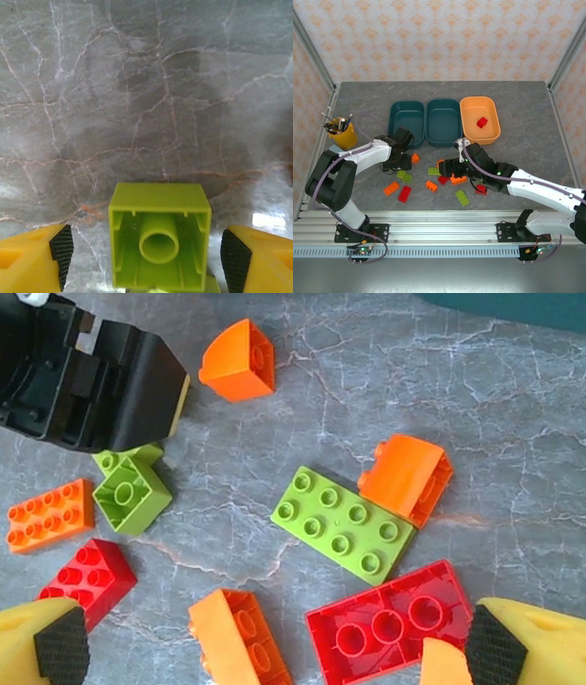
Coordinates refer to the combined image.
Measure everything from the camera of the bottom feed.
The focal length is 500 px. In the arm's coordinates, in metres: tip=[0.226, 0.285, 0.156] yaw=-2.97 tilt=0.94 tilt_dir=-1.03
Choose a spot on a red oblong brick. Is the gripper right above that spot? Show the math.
Red oblong brick: at (391, 622)
Going straight down, the gripper lands at: (416, 632)
Gap right in the picture ≈ -0.010 m
Gap up in the picture ≈ 0.004 m
Picture right, in the arm's axes = (cos(yaw), sin(yaw)) = (cos(-2.97), sin(-2.97)) = (-0.985, -0.171)
Picture up, in the arm's axes = (-sin(yaw), cos(yaw)) = (0.171, -0.985)
Move = gap right × picture right + gap up × picture up = -0.010 × (-0.985, -0.171) + 0.004 × (0.171, -0.985) = (0.011, -0.002) m
New position = tip + move = (0.226, 0.285) + (0.011, -0.002) = (0.237, 0.283) m
Distance to move = √(0.011² + (-0.002)²) = 0.011 m
Lined up (within 0.02 m)? 0.011 < 0.02, so yes
